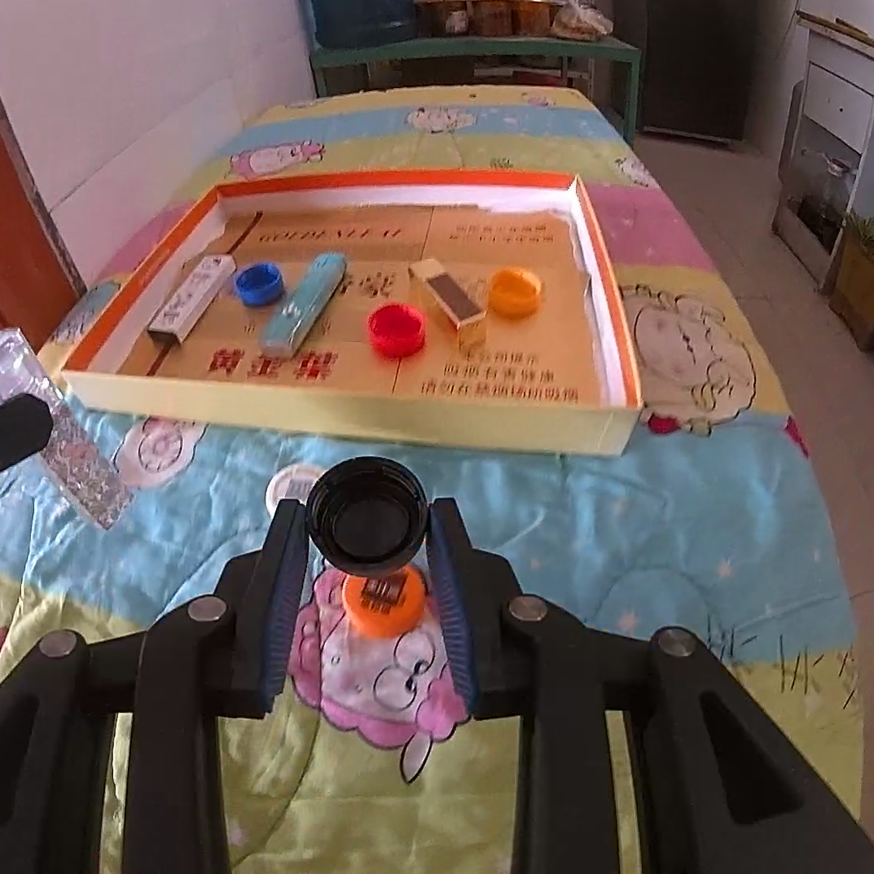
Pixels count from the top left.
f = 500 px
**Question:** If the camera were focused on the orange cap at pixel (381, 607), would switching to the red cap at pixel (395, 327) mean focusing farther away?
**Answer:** Yes

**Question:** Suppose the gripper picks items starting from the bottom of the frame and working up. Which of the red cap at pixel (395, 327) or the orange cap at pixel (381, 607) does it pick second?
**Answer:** The red cap

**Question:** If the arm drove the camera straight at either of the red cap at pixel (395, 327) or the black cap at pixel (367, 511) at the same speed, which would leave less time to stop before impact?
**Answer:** The black cap

